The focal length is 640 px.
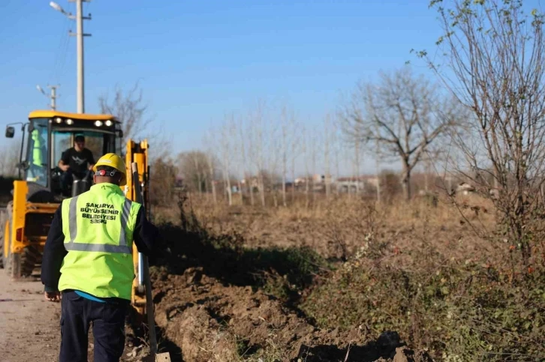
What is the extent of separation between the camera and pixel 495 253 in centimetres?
777

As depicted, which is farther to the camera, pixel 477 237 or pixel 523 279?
pixel 477 237

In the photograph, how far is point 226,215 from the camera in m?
25.2

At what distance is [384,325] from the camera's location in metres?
7.92

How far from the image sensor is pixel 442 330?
701cm

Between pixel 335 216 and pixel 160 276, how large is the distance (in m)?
5.07

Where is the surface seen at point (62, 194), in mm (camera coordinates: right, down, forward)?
(-4075, 262, 12422)

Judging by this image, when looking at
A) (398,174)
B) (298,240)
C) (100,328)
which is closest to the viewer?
(100,328)

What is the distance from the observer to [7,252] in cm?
1305

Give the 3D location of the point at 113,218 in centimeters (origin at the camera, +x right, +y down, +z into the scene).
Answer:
(-119, 28, 479)

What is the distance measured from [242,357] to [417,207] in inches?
541

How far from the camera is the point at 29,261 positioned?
11938 mm

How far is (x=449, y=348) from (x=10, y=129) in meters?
9.74

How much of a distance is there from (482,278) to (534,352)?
1.62 m

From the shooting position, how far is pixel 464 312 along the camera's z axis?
6.38m

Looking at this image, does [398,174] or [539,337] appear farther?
[398,174]

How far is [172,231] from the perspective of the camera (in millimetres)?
14688

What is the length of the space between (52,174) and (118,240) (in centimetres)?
843

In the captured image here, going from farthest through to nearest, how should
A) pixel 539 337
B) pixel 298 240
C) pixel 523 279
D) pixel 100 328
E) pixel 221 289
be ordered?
pixel 298 240, pixel 221 289, pixel 523 279, pixel 539 337, pixel 100 328

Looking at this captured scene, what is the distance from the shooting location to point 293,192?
32.8m

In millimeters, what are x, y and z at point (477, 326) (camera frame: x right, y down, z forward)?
(2019, 1432, 6289)

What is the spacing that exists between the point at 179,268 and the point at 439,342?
249 inches

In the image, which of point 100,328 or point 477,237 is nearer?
point 100,328
